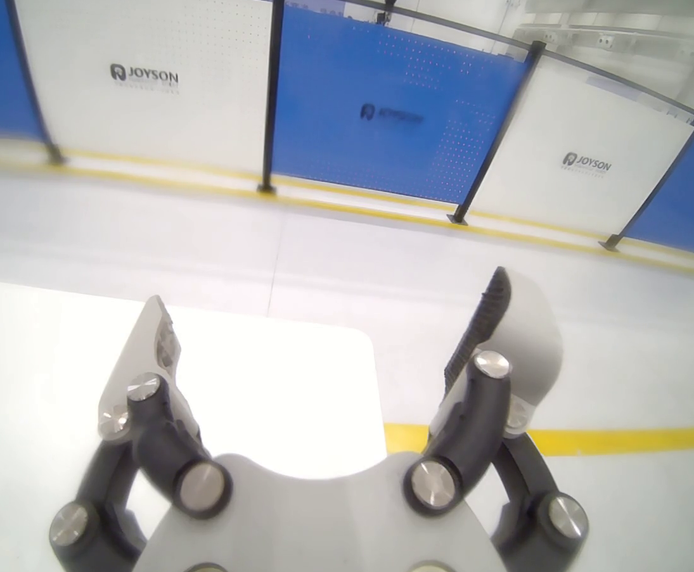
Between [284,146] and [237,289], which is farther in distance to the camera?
[284,146]

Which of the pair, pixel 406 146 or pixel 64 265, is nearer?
pixel 64 265

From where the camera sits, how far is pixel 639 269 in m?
2.381

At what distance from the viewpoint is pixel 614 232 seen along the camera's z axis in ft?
8.582

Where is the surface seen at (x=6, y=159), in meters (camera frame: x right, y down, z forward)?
(-2.285, -0.847, 1.731)

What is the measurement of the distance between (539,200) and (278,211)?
1989mm

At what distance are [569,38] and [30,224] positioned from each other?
127.67 inches

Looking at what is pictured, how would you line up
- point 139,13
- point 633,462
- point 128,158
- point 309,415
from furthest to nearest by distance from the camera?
point 128,158 > point 139,13 > point 633,462 > point 309,415

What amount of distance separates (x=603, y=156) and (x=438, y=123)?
1.269 meters

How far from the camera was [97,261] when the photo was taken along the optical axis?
1325 millimetres

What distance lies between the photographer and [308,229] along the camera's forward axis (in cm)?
181.3

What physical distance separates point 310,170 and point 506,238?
58.01 inches

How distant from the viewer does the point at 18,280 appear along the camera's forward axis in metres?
1.158

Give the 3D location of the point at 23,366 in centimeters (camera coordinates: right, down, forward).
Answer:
(-40.5, 10.2, 33.5)

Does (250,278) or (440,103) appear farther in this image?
(440,103)

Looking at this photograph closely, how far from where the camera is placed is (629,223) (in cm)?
255.8

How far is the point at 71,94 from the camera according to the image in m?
1.642

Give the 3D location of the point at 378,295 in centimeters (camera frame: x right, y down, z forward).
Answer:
(14.6, 5.0, 154.0)

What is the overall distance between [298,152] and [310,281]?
0.997 metres

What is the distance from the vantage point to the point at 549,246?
2.282 m

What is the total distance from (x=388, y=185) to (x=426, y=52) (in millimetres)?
803

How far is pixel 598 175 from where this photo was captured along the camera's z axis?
88.86 inches

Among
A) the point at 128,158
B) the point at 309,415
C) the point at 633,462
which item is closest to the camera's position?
the point at 309,415
